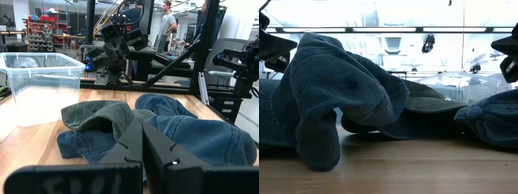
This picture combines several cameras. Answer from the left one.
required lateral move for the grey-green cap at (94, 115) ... Left.
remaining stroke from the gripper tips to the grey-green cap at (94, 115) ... 7.4 inches.
